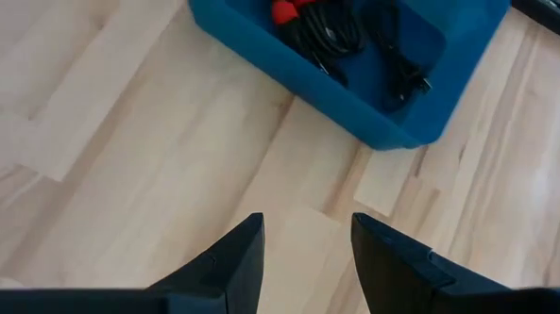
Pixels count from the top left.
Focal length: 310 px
<question>Is the blue bin at column 448, row 26 to be moved right or left in the image to line up with the gripper, which stays still?</question>
<answer>Left.</answer>
<question>Where is the red strap at column 286, row 15 relative to the blue bin at column 448, row 26 in the image, left or right?</question>
<answer>Left.</answer>
